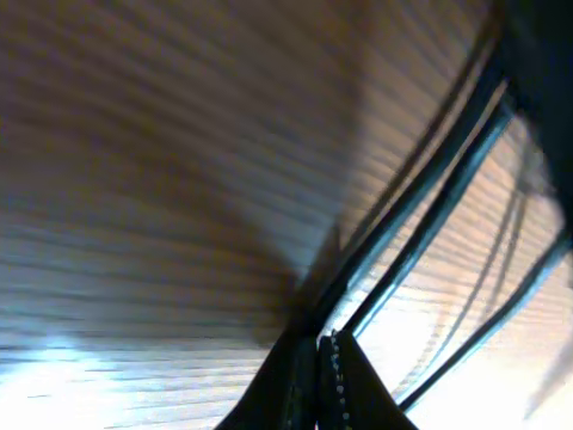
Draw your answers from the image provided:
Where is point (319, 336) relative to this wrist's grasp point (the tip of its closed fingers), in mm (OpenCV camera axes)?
(2, -2, 5)

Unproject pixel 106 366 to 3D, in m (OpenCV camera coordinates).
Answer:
(-0.033, 0.028, 0.075)

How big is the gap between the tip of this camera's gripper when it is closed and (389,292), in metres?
0.030

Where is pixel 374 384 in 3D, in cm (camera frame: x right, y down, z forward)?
(1.5, 2.9, 6.6)

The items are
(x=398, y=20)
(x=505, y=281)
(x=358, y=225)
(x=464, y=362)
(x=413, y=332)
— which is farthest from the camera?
(x=464, y=362)

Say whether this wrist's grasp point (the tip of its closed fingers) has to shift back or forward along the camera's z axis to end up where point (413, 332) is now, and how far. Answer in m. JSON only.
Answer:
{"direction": "forward", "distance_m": 0.037}

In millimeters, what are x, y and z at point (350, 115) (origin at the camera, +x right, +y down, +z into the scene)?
(12, -18, 71)

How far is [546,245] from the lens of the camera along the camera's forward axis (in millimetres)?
156

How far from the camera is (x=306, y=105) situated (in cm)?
6.5

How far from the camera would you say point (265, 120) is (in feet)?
0.207

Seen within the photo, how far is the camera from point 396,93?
0.239 ft

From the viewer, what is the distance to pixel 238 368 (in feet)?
0.312

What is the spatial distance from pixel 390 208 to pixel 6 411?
83 millimetres

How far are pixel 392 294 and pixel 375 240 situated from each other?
0.083ft

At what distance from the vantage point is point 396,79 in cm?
7.1

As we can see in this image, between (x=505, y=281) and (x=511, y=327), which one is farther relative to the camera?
(x=511, y=327)

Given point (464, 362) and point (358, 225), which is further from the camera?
point (464, 362)

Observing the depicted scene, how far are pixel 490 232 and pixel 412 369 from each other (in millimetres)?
64

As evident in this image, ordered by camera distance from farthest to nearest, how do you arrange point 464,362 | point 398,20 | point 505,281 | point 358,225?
point 464,362
point 505,281
point 358,225
point 398,20

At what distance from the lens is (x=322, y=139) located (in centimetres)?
7.1

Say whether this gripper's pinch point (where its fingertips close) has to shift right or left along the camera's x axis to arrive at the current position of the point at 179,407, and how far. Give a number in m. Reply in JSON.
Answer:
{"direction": "left", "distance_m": 0.031}

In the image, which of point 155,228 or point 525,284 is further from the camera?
point 525,284

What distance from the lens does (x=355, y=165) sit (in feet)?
0.255

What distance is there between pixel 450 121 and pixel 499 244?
0.069 metres

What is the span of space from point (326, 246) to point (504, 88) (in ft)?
0.185

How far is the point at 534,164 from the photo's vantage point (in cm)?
11.5
